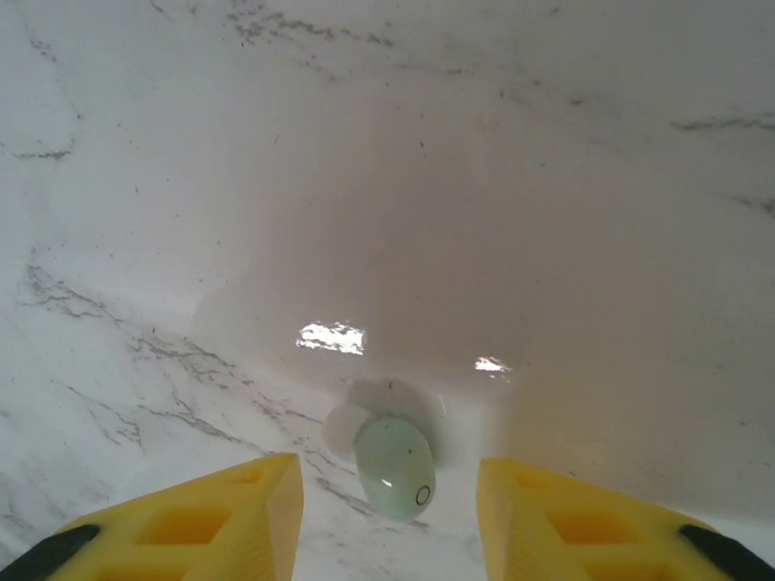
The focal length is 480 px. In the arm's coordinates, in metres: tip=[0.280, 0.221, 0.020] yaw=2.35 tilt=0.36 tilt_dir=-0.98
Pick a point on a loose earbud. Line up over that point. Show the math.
Loose earbud: at (394, 465)
Spot straight below the gripper: (392, 470)
Error right in the picture ≈ 0.001 m
Error up in the picture ≈ 0.001 m
Picture right, in the arm's axes = (cos(yaw), sin(yaw)) = (cos(2.35), sin(2.35)) = (-0.703, 0.711)
Picture up, in the arm's axes = (-sin(yaw), cos(yaw)) = (-0.711, -0.703)
Move = error right × picture right + error up × picture up = 0.001 × (-0.703, 0.711) + 0.001 × (-0.711, -0.703) = (-0.001, 0.000) m
Goal = tip + move = (0.280, 0.221) + (-0.001, 0.000) = (0.279, 0.221) m
Length of the move = √((-0.001)² + 0.000²) = 0.001 m
Lined up before the move (within 0.02 m)? 0.001 < 0.02, so yes
